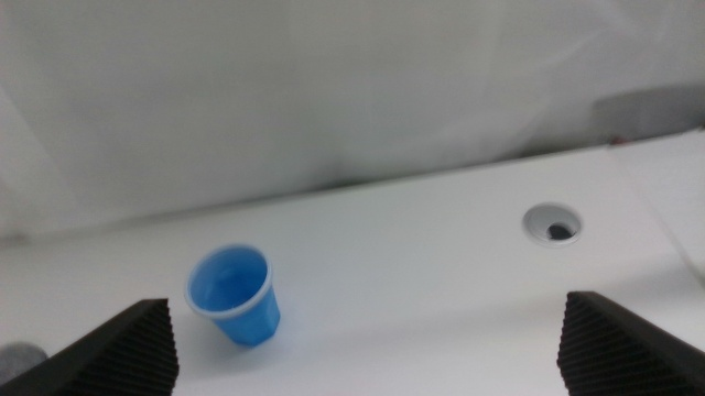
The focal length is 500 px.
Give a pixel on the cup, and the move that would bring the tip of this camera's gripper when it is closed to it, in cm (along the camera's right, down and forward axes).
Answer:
(235,296), offset (-10.9, 5.6, 34.0)

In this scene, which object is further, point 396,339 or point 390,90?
point 390,90

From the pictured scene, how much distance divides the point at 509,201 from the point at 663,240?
0.144 metres

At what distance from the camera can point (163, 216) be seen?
0.591 meters

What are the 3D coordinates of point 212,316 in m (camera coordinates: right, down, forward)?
(-0.104, 0.090, 0.389)

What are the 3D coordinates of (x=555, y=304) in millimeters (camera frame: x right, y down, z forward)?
(186, 92, 443)

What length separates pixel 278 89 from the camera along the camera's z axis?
1.633 feet

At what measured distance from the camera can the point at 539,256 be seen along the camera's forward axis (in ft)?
1.572

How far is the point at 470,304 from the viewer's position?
17.88 inches

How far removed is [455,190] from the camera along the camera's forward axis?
0.552m

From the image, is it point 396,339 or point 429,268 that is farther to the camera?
point 429,268

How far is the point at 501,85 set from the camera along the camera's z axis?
547mm

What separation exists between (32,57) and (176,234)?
0.736 ft

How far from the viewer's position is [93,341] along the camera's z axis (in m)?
0.094

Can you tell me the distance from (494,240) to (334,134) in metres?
0.204

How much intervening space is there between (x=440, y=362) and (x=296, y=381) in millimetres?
123

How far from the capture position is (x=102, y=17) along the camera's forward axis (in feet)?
1.380

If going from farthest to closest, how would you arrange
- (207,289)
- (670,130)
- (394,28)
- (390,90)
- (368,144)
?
(670,130), (368,144), (390,90), (394,28), (207,289)
